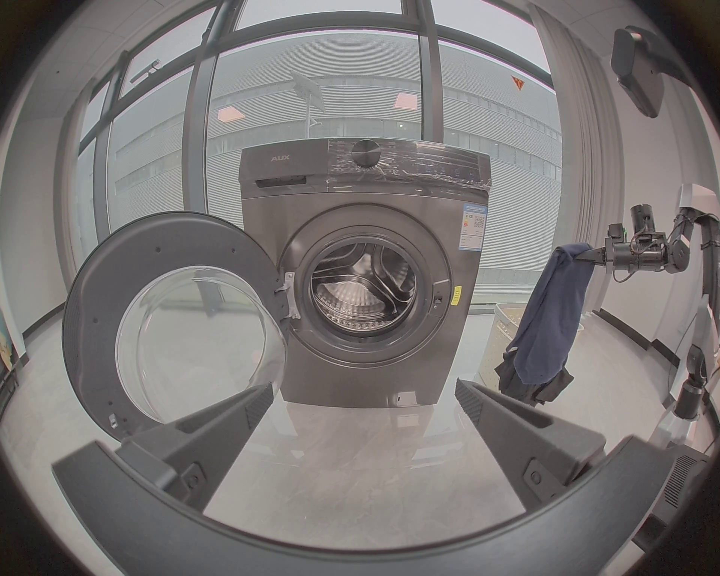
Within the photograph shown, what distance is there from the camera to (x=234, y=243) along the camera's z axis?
11.95 inches

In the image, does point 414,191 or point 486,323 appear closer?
point 414,191

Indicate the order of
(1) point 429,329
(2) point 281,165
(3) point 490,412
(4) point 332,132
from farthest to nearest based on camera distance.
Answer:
(4) point 332,132, (1) point 429,329, (2) point 281,165, (3) point 490,412

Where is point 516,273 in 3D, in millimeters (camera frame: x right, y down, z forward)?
(1268, -106, 1302)

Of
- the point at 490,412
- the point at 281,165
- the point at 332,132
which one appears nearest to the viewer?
the point at 490,412

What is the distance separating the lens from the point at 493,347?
687 mm

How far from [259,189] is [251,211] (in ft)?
0.181

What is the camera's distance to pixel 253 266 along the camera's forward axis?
1.146 ft

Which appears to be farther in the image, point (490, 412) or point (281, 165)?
point (281, 165)

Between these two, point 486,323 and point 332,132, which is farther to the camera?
point 486,323

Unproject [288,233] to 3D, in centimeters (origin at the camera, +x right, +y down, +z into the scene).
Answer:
(-16.2, -12.2, 42.5)

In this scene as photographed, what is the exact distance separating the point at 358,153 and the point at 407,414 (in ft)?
2.689

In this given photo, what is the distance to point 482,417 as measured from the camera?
0.069 m

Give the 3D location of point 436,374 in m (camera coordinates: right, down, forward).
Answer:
(0.252, 0.285, 0.581)

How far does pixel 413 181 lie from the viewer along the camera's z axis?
14.65 inches

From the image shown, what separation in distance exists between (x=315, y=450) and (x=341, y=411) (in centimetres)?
17.6

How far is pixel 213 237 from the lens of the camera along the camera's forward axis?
0.264m

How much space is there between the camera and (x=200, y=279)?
257mm

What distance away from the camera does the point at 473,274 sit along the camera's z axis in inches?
17.85

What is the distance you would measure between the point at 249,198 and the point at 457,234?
488 millimetres

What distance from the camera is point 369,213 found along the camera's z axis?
413 millimetres

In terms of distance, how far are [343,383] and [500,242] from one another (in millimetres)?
1388

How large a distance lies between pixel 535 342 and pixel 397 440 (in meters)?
0.513
